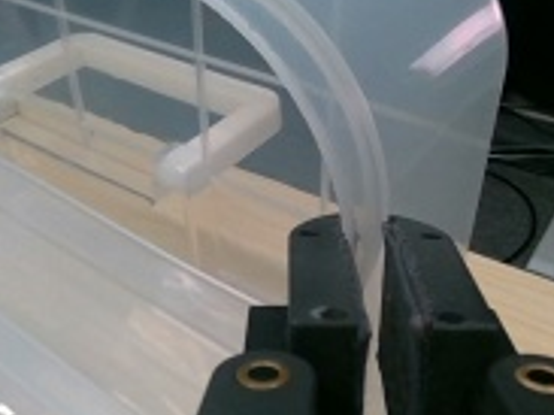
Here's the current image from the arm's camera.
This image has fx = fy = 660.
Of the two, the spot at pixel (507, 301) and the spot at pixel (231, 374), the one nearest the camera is the spot at pixel (231, 374).
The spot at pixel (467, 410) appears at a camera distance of seventy-four millimetres.
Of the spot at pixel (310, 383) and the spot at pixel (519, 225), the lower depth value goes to the spot at pixel (310, 383).
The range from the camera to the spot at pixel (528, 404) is sixty-three millimetres.
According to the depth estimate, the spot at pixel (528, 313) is four hundred forty-six millimetres from the camera.
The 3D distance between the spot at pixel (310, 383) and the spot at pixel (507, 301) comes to four hundred twenty-four millimetres.
